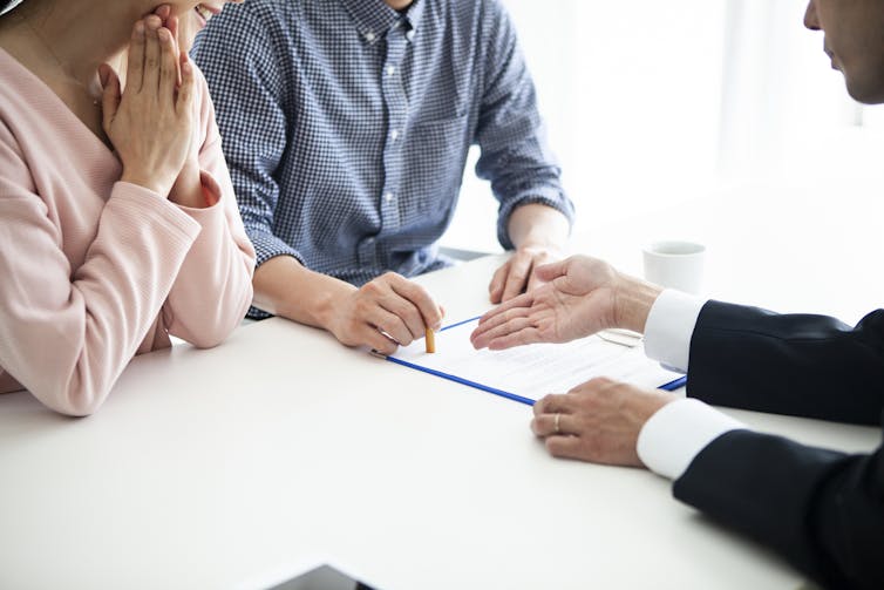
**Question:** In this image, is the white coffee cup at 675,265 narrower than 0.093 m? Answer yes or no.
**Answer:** Yes.

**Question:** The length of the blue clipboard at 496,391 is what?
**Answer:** Approximately 0.29 m.

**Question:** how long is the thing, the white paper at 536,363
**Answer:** Approximately 0.29 m.

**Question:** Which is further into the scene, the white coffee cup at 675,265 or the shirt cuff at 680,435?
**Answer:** The white coffee cup.

